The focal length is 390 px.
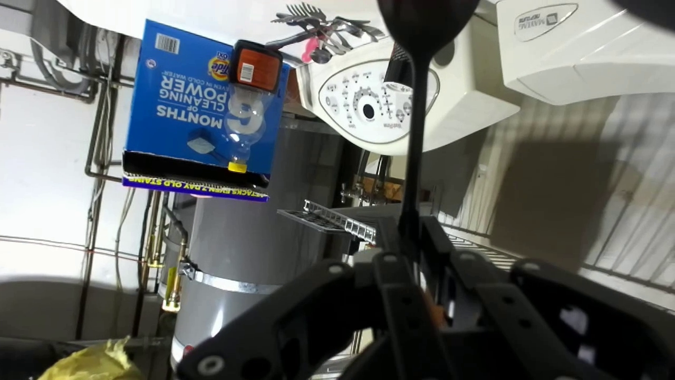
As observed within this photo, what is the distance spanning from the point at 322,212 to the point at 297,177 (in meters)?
0.541

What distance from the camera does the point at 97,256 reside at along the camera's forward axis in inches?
81.98

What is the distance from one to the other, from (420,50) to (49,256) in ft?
8.072

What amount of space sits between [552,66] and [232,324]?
1.227 ft

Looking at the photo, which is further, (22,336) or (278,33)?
(22,336)

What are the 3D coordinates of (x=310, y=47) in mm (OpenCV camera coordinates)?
(-51, -253, 671)

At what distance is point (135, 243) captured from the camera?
6.961ft

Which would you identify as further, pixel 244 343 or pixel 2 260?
pixel 2 260

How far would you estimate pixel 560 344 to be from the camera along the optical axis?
8.0 centimetres

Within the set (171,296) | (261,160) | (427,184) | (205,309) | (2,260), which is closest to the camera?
(261,160)

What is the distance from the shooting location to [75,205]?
203.1 cm

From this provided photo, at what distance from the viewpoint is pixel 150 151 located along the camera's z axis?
75.1 centimetres

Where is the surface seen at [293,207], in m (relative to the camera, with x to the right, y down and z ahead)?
(-0.161, 0.050, 1.346)

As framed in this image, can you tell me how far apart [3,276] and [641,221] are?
2618 mm

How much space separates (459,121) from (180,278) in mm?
1244

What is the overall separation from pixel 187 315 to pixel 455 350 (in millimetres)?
1403

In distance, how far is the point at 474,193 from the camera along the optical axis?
3.018 ft

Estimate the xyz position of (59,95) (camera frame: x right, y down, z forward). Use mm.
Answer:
(-1432, -496, 1977)

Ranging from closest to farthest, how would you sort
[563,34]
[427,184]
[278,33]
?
[563,34] → [278,33] → [427,184]

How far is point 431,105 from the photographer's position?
0.517m

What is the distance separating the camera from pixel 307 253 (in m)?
1.325

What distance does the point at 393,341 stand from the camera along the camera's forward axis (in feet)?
0.269

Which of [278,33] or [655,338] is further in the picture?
[278,33]
